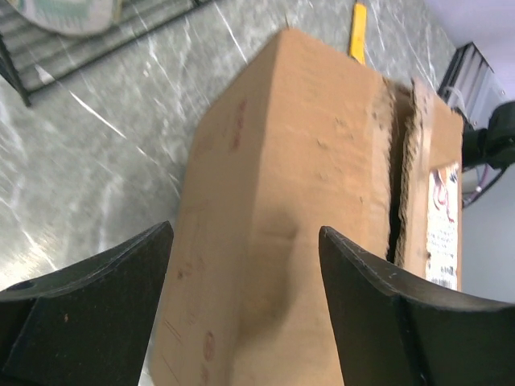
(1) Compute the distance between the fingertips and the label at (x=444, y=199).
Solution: I estimate 163 mm.
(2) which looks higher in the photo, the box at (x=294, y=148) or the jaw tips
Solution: In the photo, the box at (x=294, y=148) appears higher than the jaw tips.
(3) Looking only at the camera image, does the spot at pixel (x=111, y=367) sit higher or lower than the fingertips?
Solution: The spot at pixel (x=111, y=367) is lower in the camera image.
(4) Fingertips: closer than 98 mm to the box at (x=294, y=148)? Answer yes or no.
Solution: yes
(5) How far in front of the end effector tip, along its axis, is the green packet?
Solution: 200 mm more.
